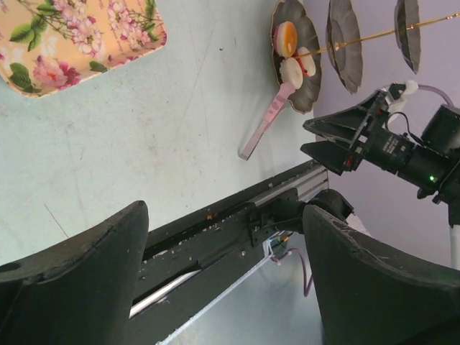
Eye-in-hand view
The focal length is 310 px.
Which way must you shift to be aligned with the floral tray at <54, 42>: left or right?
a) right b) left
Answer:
b
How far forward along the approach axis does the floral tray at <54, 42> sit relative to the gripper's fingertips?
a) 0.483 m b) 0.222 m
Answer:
b
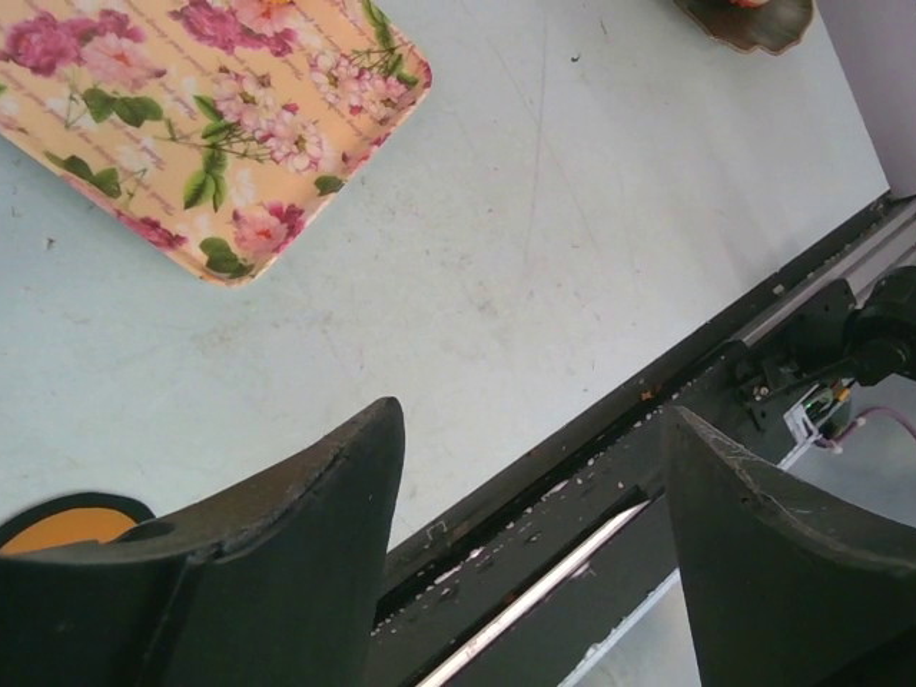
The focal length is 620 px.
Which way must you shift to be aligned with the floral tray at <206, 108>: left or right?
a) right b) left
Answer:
b
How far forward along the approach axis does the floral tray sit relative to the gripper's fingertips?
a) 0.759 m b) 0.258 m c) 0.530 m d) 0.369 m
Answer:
b
